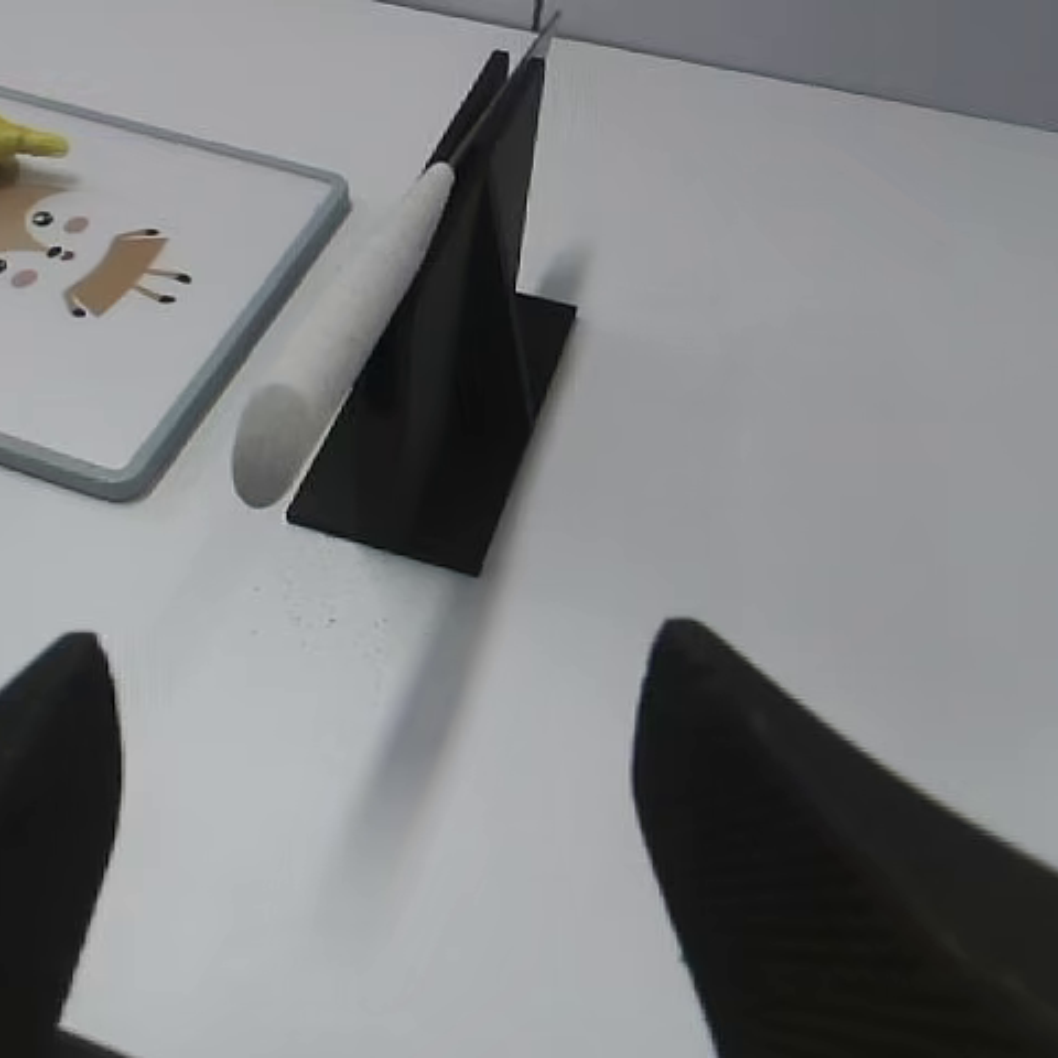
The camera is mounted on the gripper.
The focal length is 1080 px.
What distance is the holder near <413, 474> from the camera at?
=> 39cm
